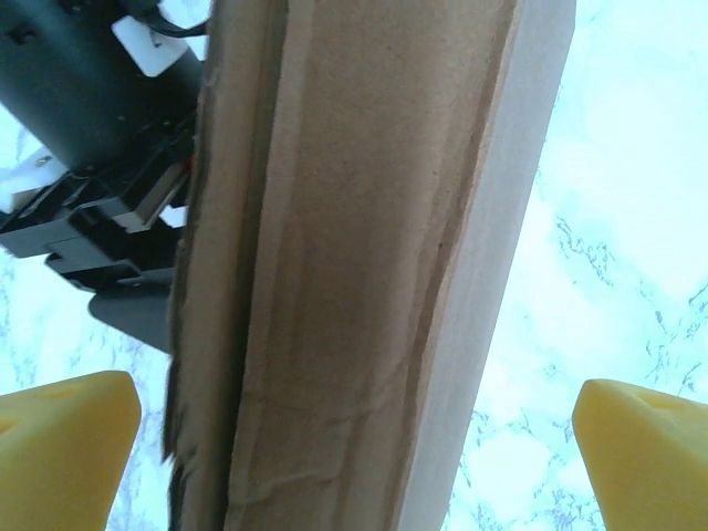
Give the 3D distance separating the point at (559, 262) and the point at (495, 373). About 0.07 m.
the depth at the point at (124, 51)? 0.12 m or so.
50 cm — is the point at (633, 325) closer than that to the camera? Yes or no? Yes.
